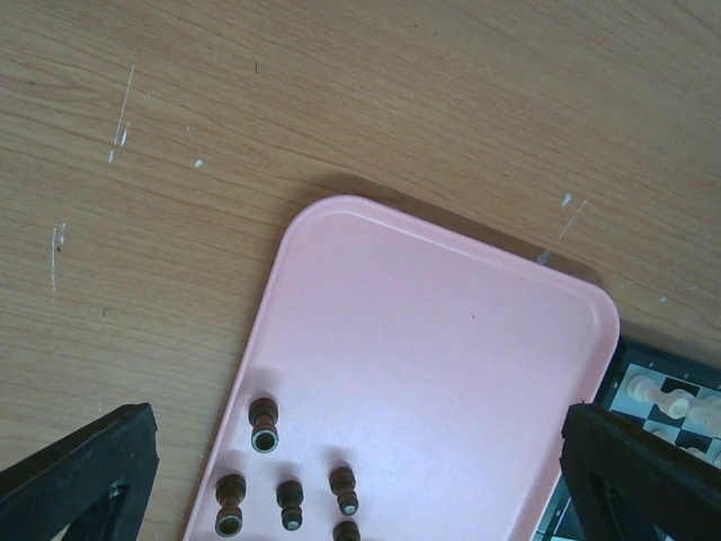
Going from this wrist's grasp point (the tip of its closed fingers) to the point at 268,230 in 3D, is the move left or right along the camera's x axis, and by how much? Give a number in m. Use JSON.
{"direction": "left", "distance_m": 0.047}

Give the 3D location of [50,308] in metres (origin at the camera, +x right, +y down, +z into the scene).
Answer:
(-0.152, 0.018, 0.216)

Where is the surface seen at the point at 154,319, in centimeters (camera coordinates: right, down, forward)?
(-10.5, 2.4, 22.8)

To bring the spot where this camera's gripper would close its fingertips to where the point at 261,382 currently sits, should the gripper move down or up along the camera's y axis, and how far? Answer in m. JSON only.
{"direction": "down", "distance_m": 0.027}

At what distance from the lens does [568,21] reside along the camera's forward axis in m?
0.246

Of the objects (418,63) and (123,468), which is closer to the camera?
(123,468)

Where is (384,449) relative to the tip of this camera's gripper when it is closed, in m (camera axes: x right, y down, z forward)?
(0.017, 0.074, 0.175)

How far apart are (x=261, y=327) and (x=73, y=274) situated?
0.315ft

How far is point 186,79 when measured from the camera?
0.211 meters

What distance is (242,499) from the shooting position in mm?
255

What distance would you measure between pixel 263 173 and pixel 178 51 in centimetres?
6.8

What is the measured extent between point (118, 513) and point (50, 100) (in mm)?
197

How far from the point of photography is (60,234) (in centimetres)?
21.1

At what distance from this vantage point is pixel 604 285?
28.5 cm

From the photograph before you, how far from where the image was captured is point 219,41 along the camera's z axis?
211 millimetres

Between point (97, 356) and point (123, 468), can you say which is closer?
point (123, 468)

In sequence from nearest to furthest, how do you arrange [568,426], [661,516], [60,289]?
1. [661,516]
2. [568,426]
3. [60,289]

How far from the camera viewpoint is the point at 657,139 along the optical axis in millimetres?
273

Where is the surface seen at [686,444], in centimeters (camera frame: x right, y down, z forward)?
(23.2, 12.1, 30.6)

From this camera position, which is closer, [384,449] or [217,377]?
[217,377]

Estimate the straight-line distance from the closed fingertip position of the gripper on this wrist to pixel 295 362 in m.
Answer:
0.156

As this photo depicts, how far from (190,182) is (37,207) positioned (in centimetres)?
7.1

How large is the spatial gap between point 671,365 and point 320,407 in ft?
0.767

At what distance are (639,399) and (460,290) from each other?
144mm

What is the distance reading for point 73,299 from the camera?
0.715 ft

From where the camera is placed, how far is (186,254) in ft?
0.740

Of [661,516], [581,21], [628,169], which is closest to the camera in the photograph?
[661,516]
